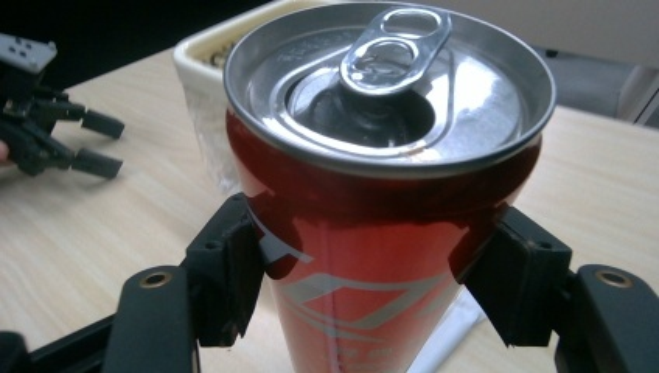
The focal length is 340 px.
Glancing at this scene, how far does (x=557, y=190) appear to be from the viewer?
330 millimetres

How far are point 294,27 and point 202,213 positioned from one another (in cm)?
26.8

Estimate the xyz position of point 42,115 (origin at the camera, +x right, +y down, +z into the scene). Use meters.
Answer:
(-0.295, -0.073, 0.345)

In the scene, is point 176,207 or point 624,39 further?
point 624,39

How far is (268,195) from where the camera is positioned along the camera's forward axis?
6.2 cm

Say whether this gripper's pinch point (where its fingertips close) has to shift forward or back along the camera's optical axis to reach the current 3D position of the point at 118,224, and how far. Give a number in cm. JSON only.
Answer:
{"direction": "forward", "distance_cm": 20.0}

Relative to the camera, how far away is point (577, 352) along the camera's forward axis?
65mm

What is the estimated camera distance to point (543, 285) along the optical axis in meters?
0.07

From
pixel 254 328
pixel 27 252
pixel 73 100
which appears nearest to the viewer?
pixel 254 328

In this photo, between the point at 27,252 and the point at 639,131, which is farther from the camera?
the point at 639,131

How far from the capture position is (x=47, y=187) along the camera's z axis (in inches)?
13.83

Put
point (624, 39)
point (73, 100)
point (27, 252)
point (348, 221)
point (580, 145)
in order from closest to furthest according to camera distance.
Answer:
point (348, 221)
point (27, 252)
point (580, 145)
point (73, 100)
point (624, 39)

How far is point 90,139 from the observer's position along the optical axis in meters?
0.41

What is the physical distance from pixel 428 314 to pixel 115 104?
52.3 centimetres

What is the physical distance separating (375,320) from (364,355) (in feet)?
0.06

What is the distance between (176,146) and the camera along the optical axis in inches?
15.58

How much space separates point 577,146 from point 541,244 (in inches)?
15.44

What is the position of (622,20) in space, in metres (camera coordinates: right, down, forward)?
(1.007, -0.568, 1.154)

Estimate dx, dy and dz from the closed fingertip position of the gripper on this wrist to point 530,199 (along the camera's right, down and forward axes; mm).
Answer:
(185, 6, 210)

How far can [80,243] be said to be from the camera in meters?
0.30

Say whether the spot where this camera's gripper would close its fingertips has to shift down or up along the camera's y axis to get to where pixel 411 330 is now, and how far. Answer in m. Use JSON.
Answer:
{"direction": "down", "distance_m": 0.030}

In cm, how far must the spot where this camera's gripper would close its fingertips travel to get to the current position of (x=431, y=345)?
16.6

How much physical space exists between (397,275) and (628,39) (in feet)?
5.26

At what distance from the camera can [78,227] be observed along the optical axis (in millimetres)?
311

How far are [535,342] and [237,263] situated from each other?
0.226ft

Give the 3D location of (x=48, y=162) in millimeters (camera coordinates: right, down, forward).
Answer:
(-252, -22, 302)

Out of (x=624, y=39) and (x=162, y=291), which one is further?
(x=624, y=39)
